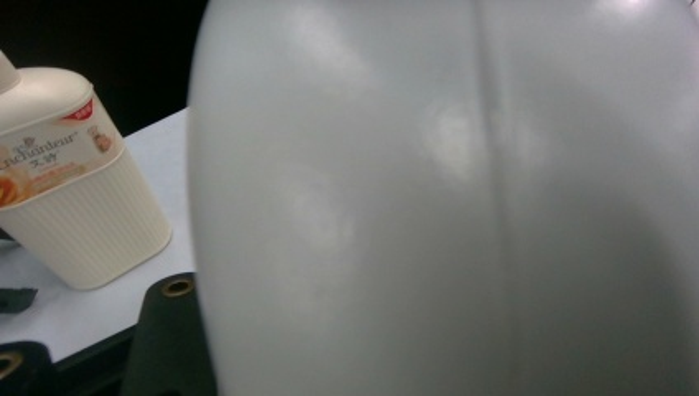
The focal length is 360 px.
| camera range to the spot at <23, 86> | 0.23 m |
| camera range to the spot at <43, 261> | 0.29 m |
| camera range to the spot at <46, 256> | 0.29 m |
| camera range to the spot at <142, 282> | 0.33 m |
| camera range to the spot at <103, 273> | 0.32 m |
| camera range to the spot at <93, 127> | 0.26 m |
